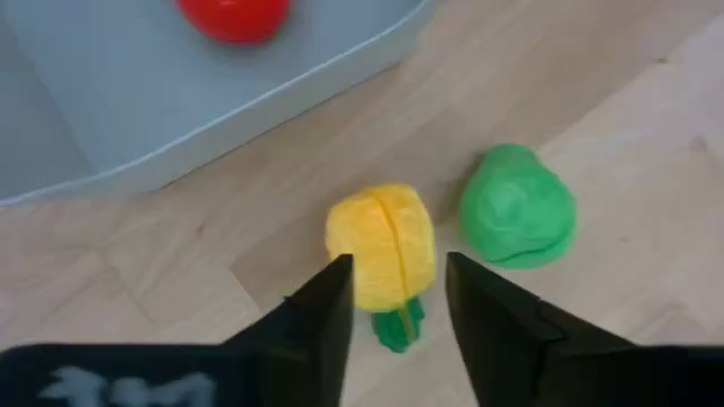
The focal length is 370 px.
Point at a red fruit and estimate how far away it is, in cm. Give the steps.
Location: (232, 20)
Edge pixels: (190, 21), (283, 21)
Size in pixels = 283 - 190 = 93 px
Actual size ~ 4.2 cm
Distance from the camera = focal length * actual size / size in pixels = 370 * 4.2 / 93 = 16.7 cm
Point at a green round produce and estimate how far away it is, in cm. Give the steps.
Location: (518, 201)
Edge pixels: (476, 173), (559, 256)
Size in pixels = sqrt((559 - 476)**2 + (256 - 173)**2) = 117 px
Actual size ~ 5.6 cm
Distance from the camera = focal length * actual size / size in pixels = 370 * 5.6 / 117 = 17.7 cm
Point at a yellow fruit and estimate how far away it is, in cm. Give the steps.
Location: (378, 221)
Edge pixels: (358, 193), (410, 298)
Size in pixels = sqrt((410 - 358)**2 + (298 - 193)**2) = 117 px
Actual size ~ 5.5 cm
Distance from the camera = focal length * actual size / size in pixels = 370 * 5.5 / 117 = 17.4 cm
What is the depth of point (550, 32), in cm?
21.5
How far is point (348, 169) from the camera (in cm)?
20.4
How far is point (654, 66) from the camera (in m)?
0.221
